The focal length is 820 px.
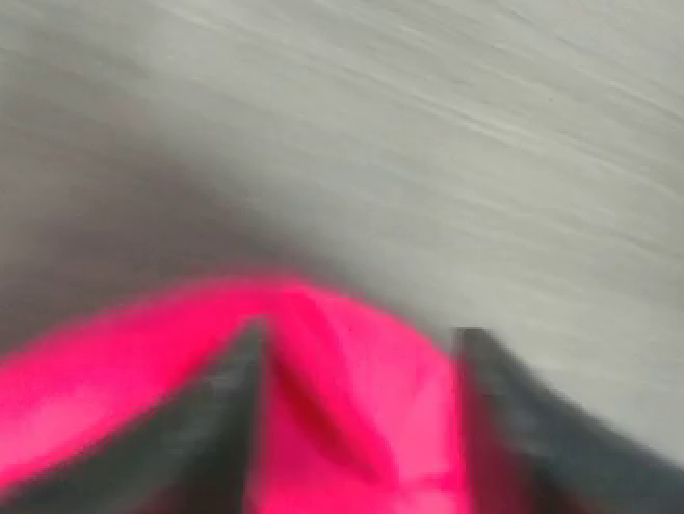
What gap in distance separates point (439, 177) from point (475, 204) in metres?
0.03

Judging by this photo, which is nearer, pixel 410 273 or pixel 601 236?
pixel 410 273

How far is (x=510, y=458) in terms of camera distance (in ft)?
0.28

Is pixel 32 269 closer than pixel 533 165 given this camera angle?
Yes

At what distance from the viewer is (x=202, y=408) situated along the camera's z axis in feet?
0.34

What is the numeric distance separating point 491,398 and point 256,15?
0.27 meters

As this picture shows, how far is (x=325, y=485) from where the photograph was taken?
0.40m

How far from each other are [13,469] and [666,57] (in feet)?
1.28

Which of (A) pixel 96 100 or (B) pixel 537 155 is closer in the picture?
(A) pixel 96 100

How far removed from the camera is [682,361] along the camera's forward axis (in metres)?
0.52

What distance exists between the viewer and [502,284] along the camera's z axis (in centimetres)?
43.7

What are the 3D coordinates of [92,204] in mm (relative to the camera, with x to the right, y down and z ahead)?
(-99, -21, 331)

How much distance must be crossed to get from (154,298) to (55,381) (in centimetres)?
5.2

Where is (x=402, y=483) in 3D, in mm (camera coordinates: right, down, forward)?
(31, 116, 421)

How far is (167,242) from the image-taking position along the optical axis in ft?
1.14

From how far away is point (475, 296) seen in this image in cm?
43.0

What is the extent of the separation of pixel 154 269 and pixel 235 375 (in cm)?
24.3

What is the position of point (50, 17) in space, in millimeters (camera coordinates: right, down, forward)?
(-108, -89, 307)

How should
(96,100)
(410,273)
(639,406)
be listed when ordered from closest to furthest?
1. (96,100)
2. (410,273)
3. (639,406)

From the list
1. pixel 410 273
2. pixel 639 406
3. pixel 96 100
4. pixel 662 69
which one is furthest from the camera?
pixel 639 406

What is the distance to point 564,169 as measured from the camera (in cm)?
43.7

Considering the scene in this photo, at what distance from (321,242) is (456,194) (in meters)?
0.08

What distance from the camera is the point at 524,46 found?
40.6 centimetres
